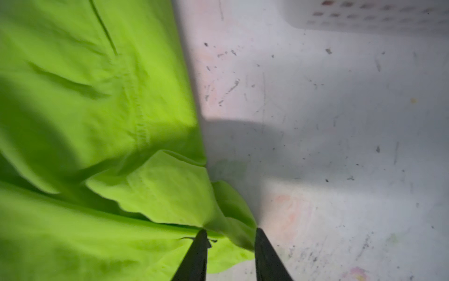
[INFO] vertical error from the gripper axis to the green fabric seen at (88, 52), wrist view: 9.5 centimeters up
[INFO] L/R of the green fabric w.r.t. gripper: left
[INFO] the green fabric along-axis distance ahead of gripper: 10.4 centimeters
